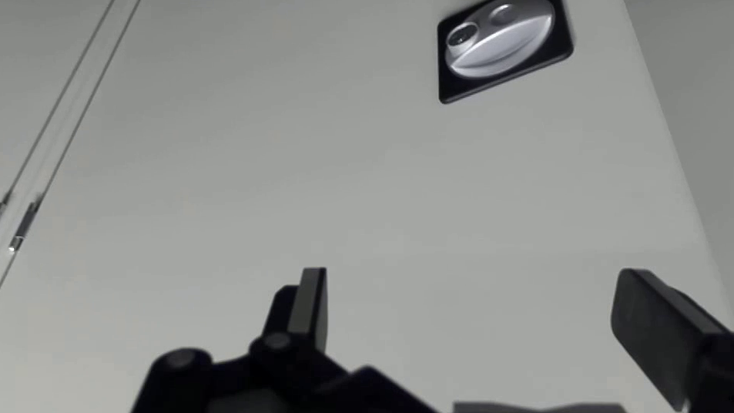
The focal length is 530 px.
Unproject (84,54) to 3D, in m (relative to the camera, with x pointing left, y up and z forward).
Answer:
(0.415, 0.223, 0.780)

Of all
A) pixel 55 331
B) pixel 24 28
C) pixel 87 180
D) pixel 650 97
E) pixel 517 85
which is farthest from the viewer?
pixel 24 28

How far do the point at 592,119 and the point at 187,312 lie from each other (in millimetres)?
416

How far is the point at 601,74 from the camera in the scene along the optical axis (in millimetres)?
295

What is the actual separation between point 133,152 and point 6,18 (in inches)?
15.89

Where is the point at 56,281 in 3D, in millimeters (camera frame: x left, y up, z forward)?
(331, -80, 559)

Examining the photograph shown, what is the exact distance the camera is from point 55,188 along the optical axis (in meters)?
0.635

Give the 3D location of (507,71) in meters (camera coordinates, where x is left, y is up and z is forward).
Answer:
(-0.086, 0.083, 0.327)

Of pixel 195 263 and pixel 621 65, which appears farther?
pixel 195 263

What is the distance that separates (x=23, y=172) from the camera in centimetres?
65.4

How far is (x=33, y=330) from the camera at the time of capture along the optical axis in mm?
529

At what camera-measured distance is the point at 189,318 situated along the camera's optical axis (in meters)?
0.522

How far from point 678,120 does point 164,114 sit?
2.144ft

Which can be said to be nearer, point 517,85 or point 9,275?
point 517,85

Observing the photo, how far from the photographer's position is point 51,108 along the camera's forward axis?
719mm

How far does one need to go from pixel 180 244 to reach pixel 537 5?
1.405ft

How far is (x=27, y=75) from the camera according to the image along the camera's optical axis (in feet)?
2.493

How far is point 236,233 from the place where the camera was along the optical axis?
574mm

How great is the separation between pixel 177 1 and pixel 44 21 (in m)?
0.210

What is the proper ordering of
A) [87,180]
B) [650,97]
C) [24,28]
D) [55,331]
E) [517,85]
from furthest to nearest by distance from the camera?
[24,28] → [87,180] → [55,331] → [517,85] → [650,97]

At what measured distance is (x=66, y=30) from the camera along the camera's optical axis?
2.684 feet

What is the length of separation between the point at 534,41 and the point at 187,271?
40.8cm

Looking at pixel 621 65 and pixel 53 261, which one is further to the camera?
pixel 53 261
